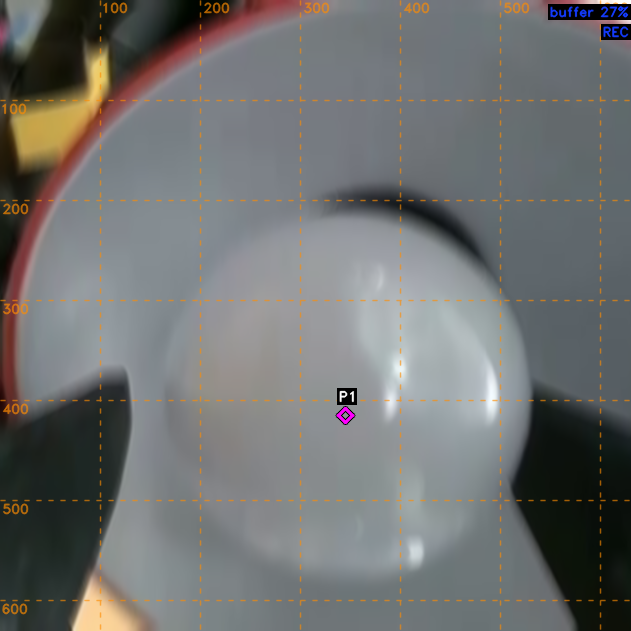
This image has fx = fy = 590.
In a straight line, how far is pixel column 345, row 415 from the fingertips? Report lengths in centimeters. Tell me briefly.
Right now, pixel column 345, row 415 is 2.2 centimetres from the gripper tips.

